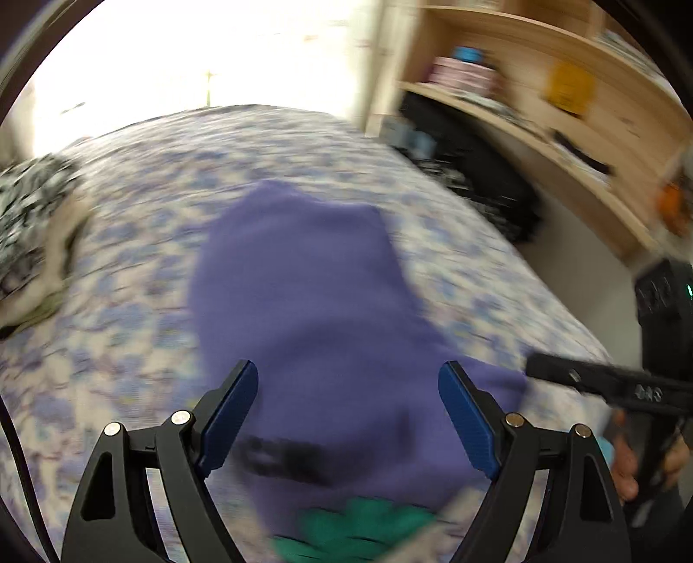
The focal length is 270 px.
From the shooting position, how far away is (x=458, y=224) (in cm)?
49.8

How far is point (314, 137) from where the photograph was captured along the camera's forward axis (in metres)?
0.671

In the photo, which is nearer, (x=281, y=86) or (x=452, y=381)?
(x=452, y=381)

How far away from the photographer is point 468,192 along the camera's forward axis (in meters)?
0.844

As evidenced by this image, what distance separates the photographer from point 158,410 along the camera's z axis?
187 mm

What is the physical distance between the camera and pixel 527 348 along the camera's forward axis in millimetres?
321

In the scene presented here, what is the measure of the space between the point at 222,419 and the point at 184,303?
249mm

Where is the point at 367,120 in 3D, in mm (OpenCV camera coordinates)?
(112, -862, 1116)

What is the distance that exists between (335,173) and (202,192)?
0.290m

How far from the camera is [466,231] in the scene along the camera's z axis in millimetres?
493

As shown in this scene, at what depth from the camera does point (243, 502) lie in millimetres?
154

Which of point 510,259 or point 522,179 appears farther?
point 522,179

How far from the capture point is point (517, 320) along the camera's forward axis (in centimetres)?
36.0

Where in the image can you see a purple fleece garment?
(312, 303)

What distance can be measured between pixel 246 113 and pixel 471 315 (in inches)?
38.43

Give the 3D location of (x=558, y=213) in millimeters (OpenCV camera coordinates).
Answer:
(864, -326, 788)

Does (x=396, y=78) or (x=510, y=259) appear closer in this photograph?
(x=510, y=259)
